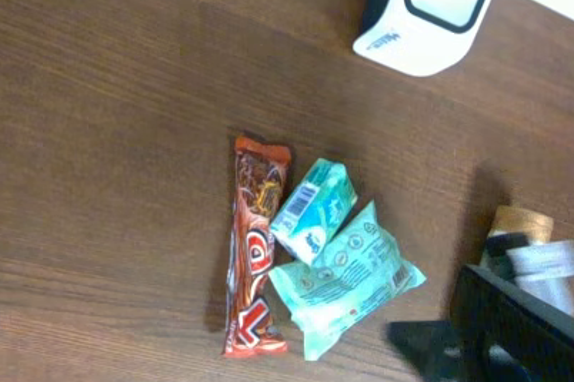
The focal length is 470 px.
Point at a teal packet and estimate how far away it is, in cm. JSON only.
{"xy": [316, 208], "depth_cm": 37.8}
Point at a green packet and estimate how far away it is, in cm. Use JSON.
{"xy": [360, 272], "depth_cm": 38.2}
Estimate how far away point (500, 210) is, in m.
0.451
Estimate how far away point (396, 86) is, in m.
0.455
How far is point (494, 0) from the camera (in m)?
0.503
